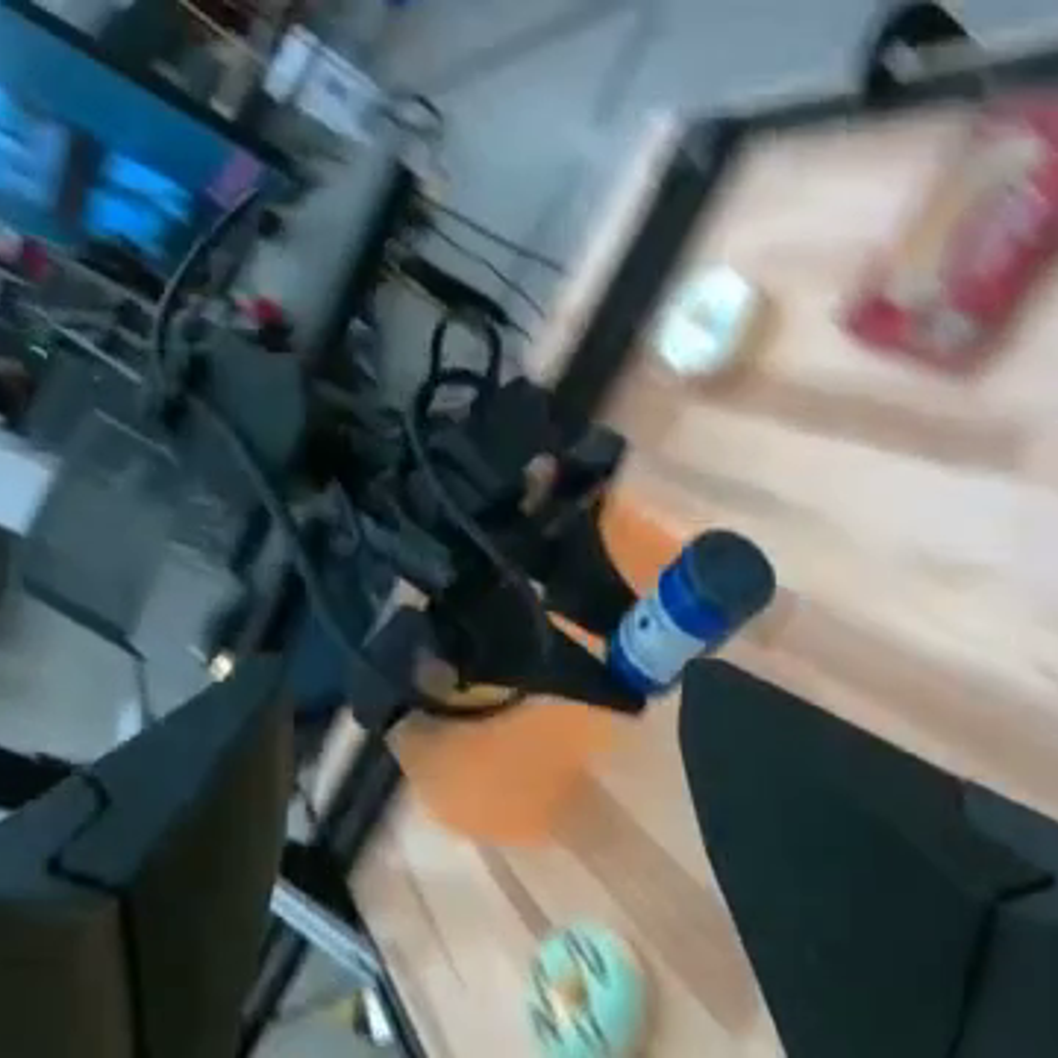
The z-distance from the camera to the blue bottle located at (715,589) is 337 millimetres.
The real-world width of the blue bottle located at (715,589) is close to 30 millimetres.
